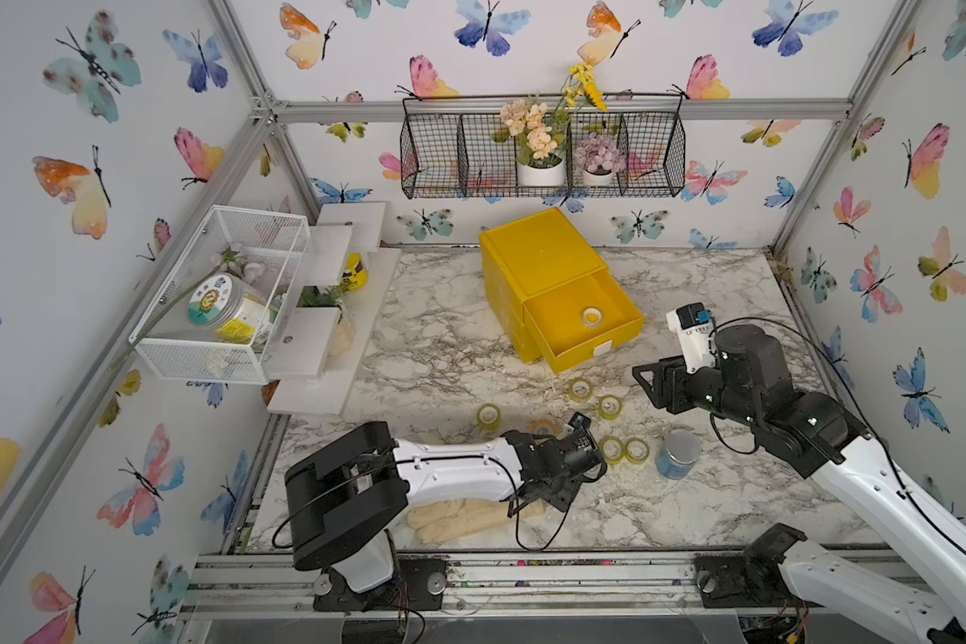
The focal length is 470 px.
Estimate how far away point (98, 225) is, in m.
0.630
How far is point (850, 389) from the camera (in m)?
1.001
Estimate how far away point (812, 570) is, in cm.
60.2
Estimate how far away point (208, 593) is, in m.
0.750
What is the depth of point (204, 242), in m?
0.739
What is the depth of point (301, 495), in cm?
45.7
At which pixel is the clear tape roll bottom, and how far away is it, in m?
(592, 316), 0.900 m
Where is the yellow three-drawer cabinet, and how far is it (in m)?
(554, 295), 0.855 m
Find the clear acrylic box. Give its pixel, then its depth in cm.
(215, 314), 63.2 cm
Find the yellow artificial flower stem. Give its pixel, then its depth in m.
(580, 81), 0.830 m
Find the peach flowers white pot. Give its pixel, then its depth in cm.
(537, 132), 82.2 cm
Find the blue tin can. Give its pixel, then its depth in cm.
(678, 453), 81.2 cm
